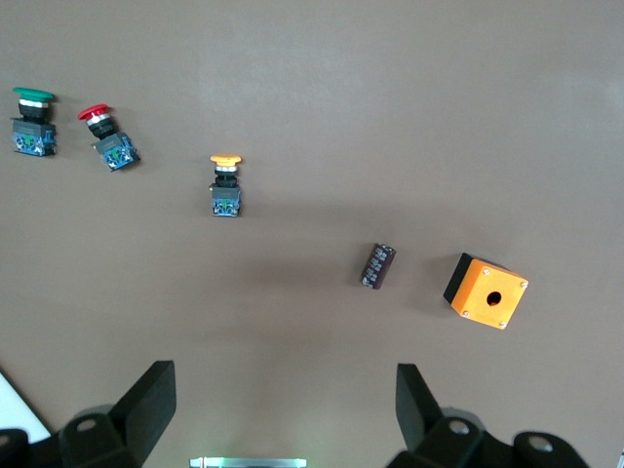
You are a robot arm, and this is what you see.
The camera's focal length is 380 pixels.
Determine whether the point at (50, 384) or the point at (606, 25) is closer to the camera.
the point at (606, 25)
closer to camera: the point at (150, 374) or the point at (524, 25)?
the point at (150, 374)
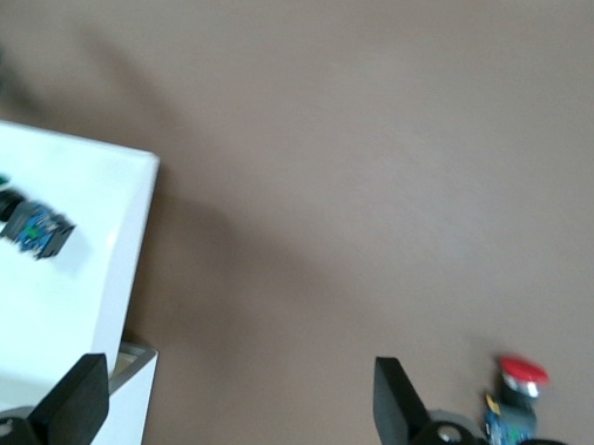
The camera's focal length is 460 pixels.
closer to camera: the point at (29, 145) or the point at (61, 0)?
the point at (29, 145)
